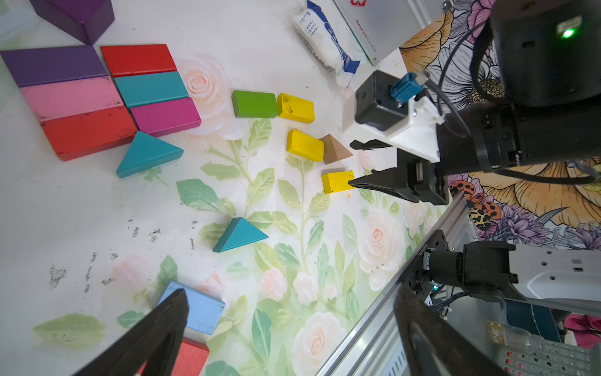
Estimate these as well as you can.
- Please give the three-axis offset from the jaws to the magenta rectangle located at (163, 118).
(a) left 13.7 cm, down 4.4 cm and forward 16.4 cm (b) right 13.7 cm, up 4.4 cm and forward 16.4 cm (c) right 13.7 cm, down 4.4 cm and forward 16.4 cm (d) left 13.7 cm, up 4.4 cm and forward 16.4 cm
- (d)
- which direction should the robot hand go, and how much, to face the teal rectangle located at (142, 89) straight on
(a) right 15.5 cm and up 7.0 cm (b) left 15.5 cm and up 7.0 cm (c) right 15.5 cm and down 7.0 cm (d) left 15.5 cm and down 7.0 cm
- (b)
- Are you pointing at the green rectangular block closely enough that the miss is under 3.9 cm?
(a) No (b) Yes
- (a)
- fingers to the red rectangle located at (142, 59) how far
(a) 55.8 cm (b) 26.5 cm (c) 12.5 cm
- (b)
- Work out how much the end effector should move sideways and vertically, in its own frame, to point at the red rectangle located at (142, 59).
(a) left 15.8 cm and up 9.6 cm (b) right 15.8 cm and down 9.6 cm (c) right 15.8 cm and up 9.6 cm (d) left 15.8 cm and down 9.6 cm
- (a)
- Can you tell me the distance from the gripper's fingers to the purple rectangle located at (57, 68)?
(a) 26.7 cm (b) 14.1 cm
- (a)
